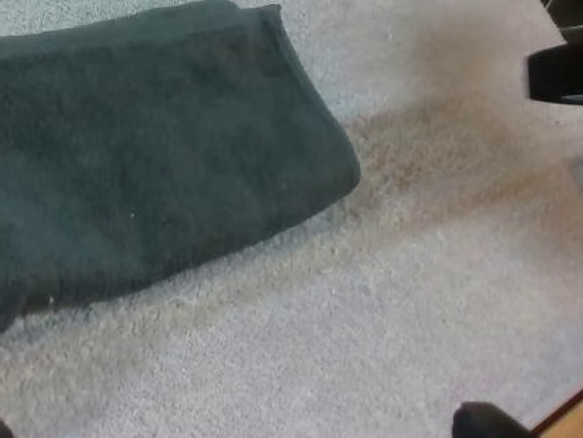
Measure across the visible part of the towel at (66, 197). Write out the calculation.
Actual span ~ 13.5 cm
Opposite edges: (4, 38), (106, 299)
Apparent span = sqrt((106 - 4)**2 + (299 - 38)**2) = 280 px
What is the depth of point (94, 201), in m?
0.374
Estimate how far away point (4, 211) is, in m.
0.352
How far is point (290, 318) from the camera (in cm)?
39.9
